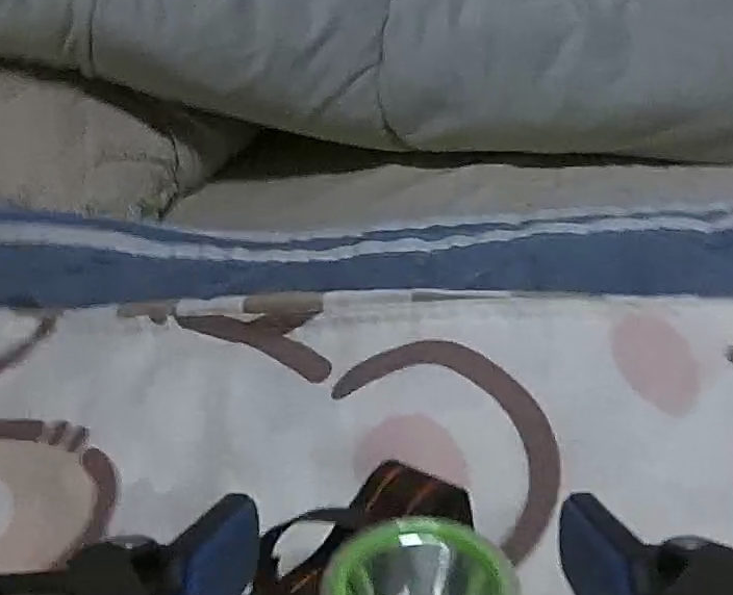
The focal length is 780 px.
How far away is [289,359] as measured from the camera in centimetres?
33.3

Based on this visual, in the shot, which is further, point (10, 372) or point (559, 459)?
point (10, 372)

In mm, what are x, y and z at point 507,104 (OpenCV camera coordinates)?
(84, -116, 451)

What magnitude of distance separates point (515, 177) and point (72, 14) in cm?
30.1

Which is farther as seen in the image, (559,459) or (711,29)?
(711,29)

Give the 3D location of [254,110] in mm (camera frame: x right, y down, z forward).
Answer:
(-73, -120, 486)

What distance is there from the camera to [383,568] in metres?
0.188

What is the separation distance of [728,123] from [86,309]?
0.384 meters

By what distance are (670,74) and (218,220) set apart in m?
0.301

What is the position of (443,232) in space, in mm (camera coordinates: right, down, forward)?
(42, -36, 424)

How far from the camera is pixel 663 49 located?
1.378 feet

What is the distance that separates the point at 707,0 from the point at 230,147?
34.4 centimetres

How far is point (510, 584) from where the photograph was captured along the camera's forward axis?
182 millimetres

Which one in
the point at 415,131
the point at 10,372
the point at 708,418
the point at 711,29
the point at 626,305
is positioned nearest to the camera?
the point at 708,418

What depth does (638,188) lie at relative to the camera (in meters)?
0.436

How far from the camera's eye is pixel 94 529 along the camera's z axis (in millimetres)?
303

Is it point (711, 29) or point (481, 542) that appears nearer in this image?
point (481, 542)

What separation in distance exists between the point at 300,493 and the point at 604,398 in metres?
0.122

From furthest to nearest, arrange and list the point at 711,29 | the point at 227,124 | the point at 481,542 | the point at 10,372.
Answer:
the point at 227,124 > the point at 711,29 > the point at 10,372 > the point at 481,542

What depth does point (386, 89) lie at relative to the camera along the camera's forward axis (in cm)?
46.6

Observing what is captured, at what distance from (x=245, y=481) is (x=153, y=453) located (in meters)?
0.048

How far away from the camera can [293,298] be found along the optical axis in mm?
351

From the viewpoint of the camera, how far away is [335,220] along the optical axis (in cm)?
47.1
